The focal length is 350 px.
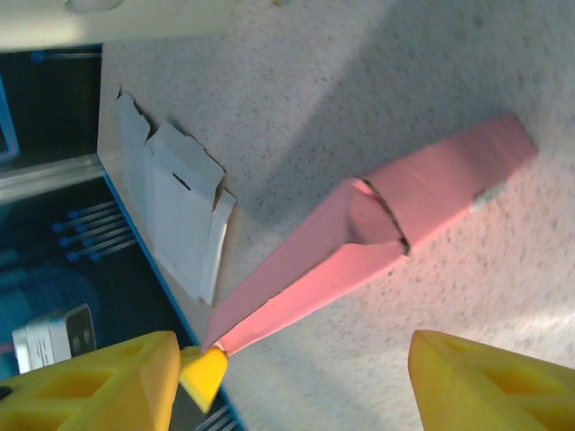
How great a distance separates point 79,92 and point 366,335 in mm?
654

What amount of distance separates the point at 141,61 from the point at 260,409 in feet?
1.910

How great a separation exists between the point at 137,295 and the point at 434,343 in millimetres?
804

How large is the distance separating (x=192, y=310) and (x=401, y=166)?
63.8 cm

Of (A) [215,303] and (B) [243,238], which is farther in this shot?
(A) [215,303]

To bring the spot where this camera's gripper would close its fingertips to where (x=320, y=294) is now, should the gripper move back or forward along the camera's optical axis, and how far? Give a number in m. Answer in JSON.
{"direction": "forward", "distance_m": 0.042}

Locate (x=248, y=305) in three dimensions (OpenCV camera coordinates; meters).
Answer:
(-0.020, 0.042, 0.172)

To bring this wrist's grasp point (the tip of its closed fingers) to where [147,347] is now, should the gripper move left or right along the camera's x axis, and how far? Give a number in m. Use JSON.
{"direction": "left", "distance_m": 0.034}

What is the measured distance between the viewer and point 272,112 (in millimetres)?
322

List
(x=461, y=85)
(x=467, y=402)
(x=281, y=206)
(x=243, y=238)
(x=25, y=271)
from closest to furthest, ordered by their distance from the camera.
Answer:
(x=467, y=402)
(x=461, y=85)
(x=281, y=206)
(x=243, y=238)
(x=25, y=271)

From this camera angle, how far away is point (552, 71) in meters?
0.168

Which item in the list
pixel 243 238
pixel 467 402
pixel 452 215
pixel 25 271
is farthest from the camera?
pixel 25 271

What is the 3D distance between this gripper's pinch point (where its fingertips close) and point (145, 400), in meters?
0.037

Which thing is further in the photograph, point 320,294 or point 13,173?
point 13,173

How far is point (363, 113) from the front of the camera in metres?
0.253

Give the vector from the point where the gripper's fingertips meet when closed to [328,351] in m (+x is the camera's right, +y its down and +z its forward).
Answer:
(0.043, 0.113, 0.297)

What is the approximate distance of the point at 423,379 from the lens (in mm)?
84

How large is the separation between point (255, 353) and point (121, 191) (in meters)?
0.469

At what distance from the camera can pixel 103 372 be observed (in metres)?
0.070

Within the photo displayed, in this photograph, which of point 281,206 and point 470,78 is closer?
point 470,78

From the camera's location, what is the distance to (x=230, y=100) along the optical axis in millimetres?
363

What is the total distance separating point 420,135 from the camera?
0.227 m

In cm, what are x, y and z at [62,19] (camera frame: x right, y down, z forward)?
(-15.2, -13.4, 23.3)

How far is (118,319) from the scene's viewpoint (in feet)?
2.431

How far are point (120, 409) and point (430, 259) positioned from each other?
0.763 ft

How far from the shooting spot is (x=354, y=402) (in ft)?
1.272

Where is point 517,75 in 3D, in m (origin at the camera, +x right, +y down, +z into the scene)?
(0.117, -0.074, 0.179)
